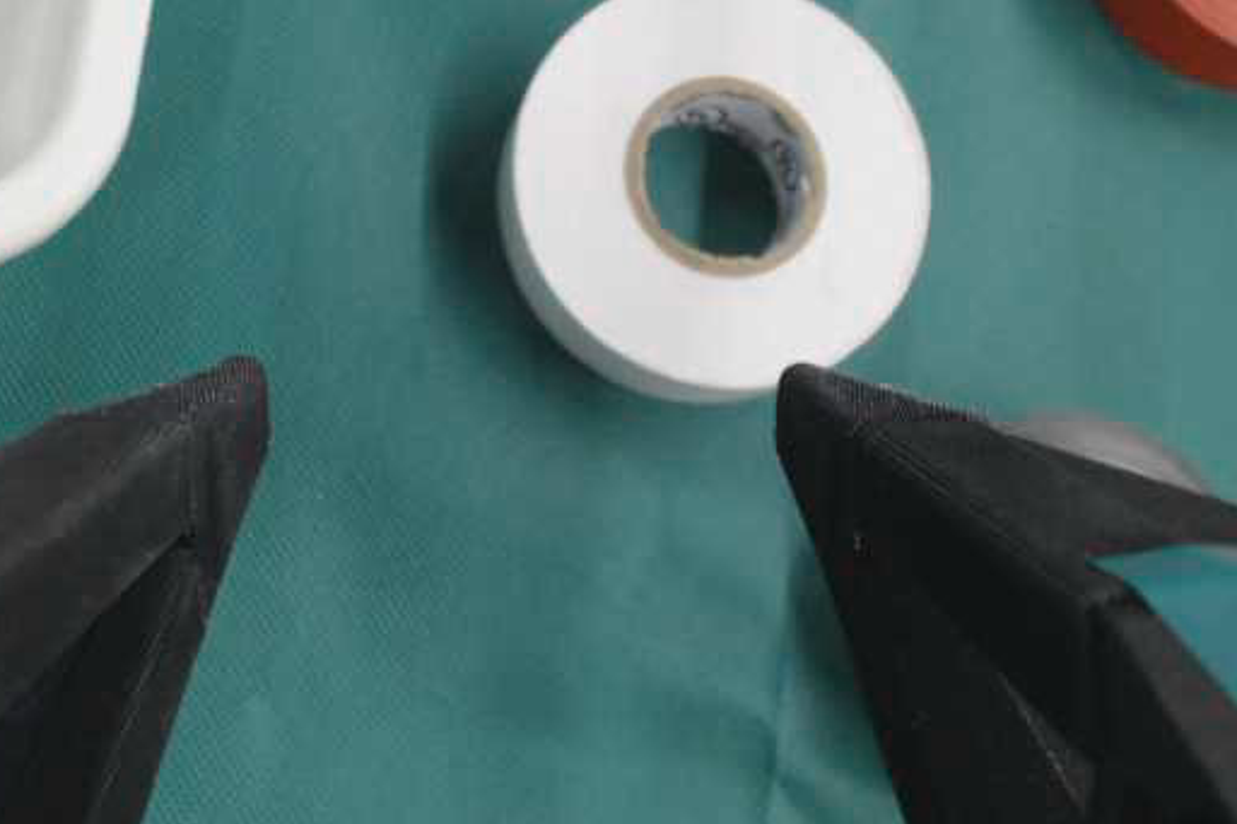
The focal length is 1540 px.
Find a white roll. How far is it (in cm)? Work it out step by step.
Position in the image: (739, 56)
Edges: (519, 282), (900, 91)
Span in pixels = √((900 − 519)² + (282 − 91)²) = 426 px
True span ≈ 7.7 cm
Distance = focal length × true span / span in pixels = 1540 × 7.7 / 426 = 27.8 cm
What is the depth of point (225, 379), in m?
0.154
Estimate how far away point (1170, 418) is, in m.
0.292
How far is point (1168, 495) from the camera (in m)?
0.112
